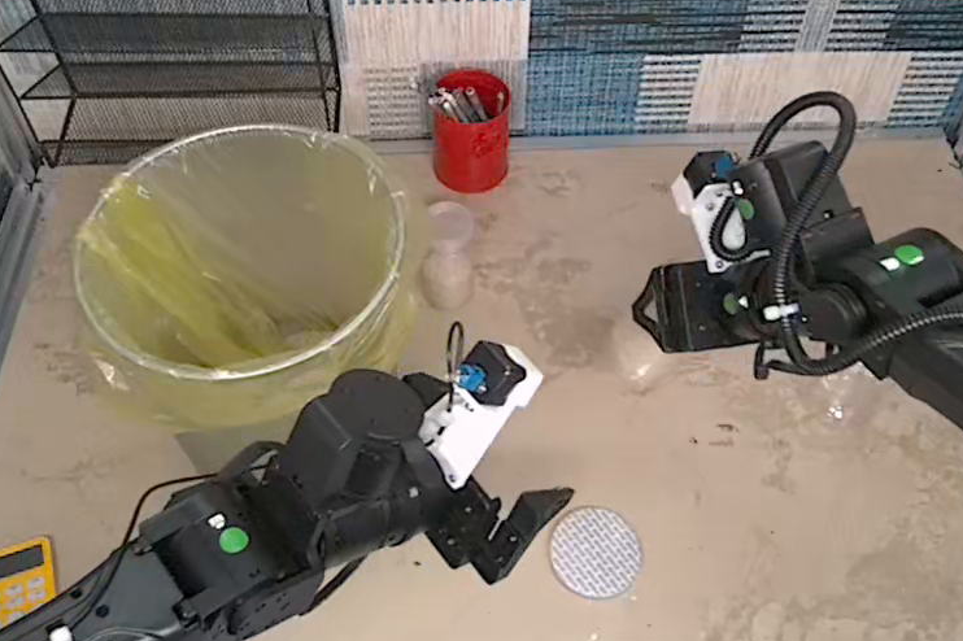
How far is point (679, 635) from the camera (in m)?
0.86
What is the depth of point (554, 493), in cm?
68.5
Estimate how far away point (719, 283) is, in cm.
71.9
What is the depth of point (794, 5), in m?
1.13
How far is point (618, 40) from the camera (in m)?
1.17
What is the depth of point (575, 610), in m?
0.88
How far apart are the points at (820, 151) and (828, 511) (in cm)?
45.3
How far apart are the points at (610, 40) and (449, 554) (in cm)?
70.4
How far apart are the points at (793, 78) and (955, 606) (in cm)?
62.7
